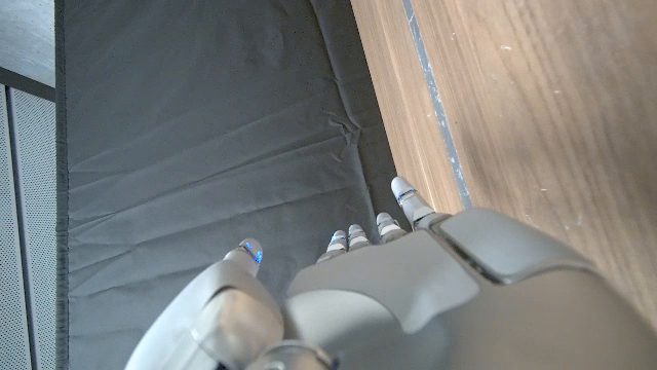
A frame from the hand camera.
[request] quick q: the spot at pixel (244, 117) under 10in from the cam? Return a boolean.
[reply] False
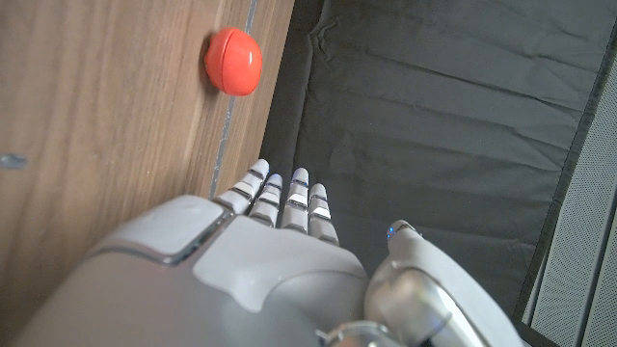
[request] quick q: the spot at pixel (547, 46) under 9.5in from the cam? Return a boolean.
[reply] False
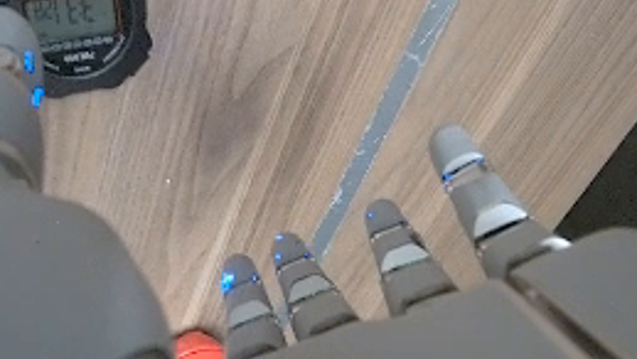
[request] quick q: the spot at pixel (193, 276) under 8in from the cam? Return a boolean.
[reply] False
